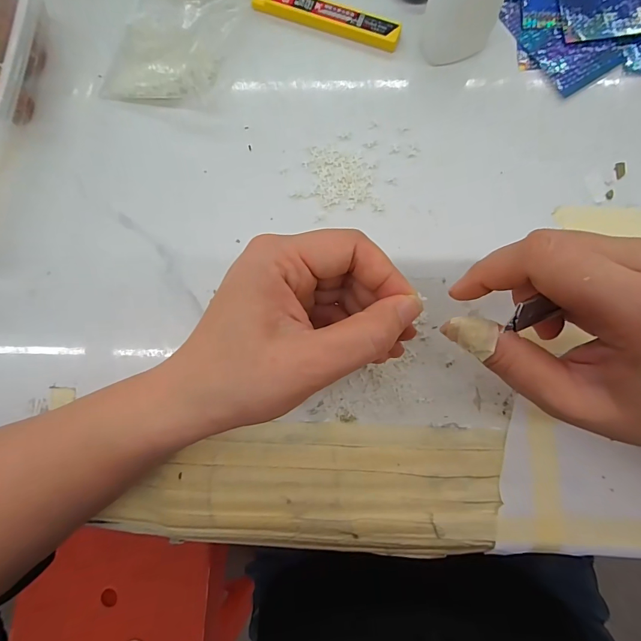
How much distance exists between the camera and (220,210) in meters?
0.239

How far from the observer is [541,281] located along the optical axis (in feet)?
0.427

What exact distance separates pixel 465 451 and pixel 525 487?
0.121 feet

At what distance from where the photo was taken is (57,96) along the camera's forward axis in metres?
0.250

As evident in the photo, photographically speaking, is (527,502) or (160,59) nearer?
(527,502)

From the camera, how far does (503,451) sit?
21.2 centimetres

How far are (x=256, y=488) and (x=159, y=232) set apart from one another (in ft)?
0.558

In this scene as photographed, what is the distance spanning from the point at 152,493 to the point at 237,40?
0.965 ft

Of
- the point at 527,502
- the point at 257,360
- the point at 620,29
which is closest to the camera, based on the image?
the point at 257,360

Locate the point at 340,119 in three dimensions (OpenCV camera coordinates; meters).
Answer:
(0.013, -0.133, 0.238)

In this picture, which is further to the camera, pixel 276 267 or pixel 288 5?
pixel 288 5

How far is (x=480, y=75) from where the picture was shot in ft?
0.767

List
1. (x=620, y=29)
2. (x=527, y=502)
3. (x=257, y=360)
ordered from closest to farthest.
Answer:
1. (x=257, y=360)
2. (x=527, y=502)
3. (x=620, y=29)

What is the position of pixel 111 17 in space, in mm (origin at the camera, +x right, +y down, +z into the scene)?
(-148, -215, 256)

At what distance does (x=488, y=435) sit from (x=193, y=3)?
0.330 meters

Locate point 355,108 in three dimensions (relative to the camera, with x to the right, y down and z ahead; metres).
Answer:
(0.023, -0.140, 0.238)

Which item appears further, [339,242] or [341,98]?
[341,98]

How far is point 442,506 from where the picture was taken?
208mm

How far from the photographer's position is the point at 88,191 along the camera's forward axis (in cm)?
24.0

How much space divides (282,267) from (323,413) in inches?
4.24

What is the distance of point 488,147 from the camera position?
230mm

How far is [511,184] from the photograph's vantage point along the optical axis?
228 mm

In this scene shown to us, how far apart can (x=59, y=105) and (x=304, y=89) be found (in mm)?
167
